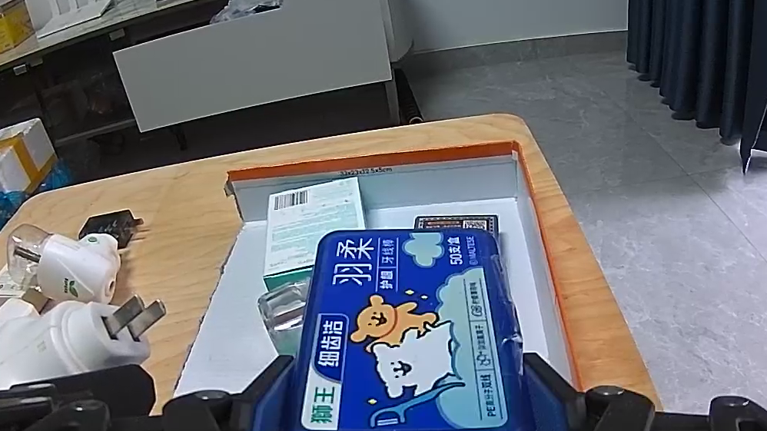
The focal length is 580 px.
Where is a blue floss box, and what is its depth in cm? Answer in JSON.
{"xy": [410, 414], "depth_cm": 11.3}
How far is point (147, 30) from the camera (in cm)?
118.8
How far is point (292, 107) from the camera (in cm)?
157.8
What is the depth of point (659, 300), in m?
0.826
